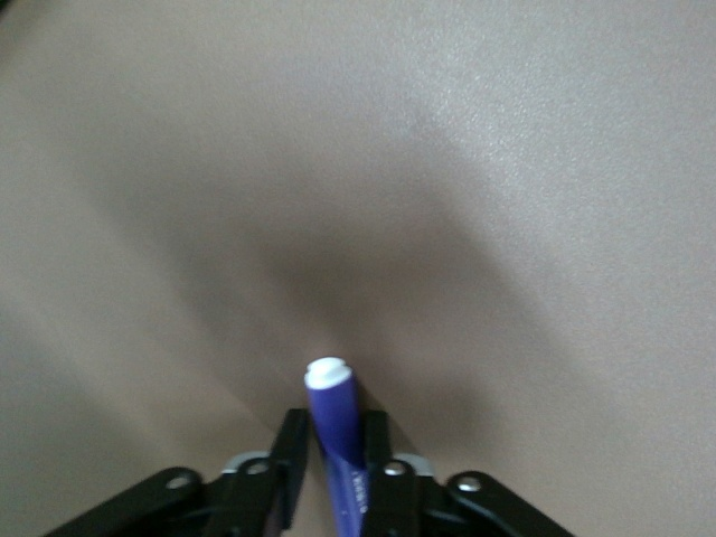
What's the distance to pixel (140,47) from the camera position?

~13.5 cm

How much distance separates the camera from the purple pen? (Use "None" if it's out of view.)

~14.3 cm

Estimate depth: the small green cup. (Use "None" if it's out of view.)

None

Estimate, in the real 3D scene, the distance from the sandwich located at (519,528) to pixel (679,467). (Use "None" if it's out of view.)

None

